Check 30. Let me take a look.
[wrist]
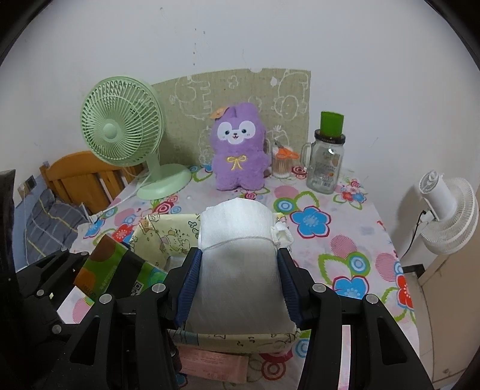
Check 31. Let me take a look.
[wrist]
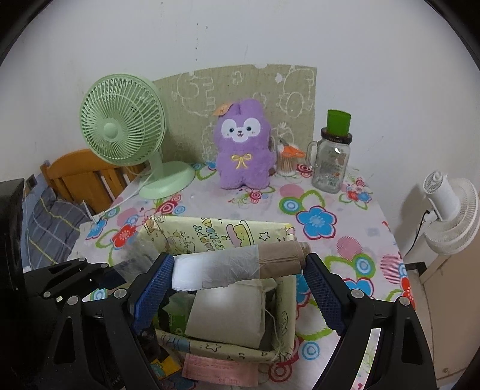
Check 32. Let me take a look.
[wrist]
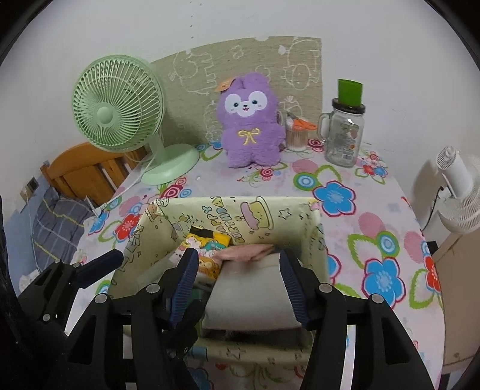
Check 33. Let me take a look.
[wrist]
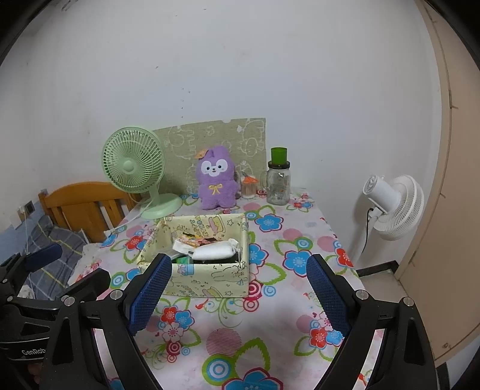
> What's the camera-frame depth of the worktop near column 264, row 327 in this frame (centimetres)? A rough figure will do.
26 cm
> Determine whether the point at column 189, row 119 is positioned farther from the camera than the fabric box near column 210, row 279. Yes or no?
yes
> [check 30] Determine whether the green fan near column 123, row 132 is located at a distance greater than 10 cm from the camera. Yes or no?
yes
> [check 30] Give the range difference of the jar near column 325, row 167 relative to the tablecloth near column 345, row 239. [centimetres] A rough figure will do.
7 cm
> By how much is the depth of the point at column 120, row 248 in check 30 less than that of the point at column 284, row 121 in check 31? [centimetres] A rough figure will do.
33 cm
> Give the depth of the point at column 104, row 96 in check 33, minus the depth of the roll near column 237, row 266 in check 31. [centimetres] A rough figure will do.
42 cm
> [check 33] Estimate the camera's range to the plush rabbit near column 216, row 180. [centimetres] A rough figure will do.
60 cm
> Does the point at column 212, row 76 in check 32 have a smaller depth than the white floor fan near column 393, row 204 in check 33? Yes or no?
yes
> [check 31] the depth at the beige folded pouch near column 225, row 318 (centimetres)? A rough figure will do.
14 cm
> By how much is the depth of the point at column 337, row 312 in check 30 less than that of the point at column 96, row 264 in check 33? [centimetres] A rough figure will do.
33 cm
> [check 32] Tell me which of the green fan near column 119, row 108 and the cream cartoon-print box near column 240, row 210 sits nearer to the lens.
the cream cartoon-print box
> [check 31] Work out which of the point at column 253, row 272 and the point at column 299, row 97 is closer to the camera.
the point at column 253, row 272
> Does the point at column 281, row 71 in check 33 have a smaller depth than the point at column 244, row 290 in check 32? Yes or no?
no
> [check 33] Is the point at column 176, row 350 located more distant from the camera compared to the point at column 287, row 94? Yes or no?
no
